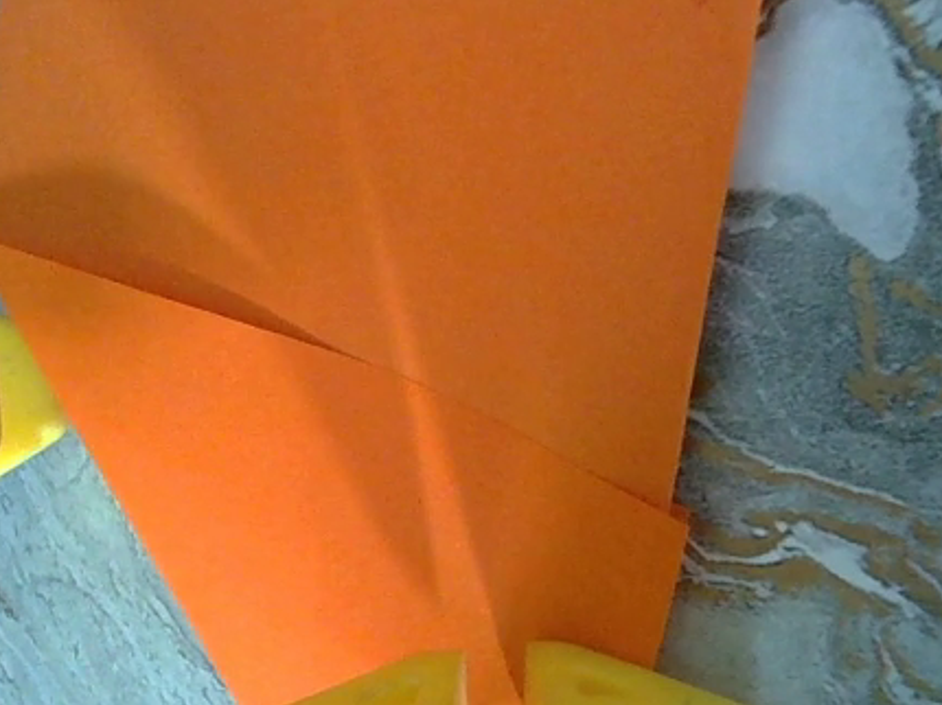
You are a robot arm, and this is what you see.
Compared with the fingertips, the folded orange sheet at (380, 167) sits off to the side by 13 mm to the left.
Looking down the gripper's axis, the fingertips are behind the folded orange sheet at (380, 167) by 22 mm.
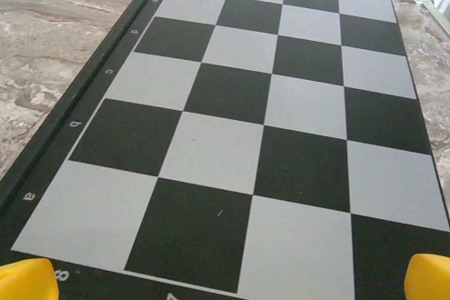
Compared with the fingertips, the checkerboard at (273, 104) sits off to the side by 22 mm to the right.
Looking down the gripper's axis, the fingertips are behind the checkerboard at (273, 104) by 102 mm.
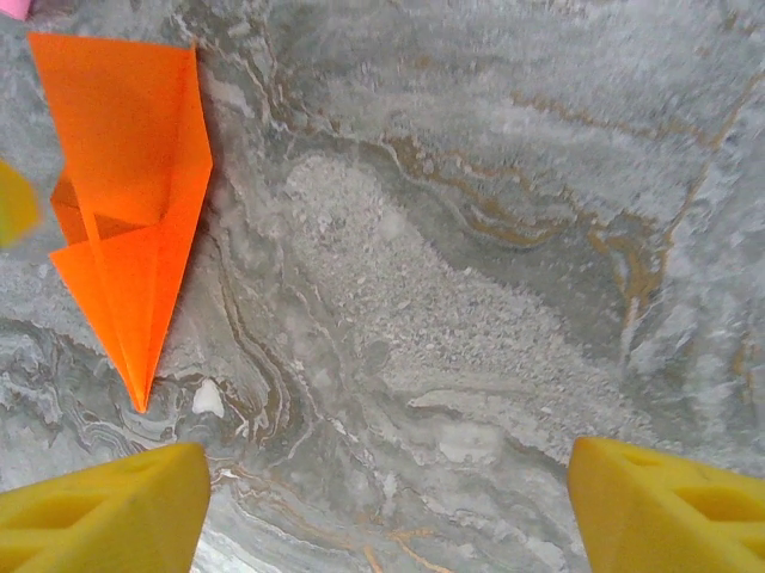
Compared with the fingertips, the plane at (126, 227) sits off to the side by 142 mm to the left.
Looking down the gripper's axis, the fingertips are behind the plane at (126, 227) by 175 mm.
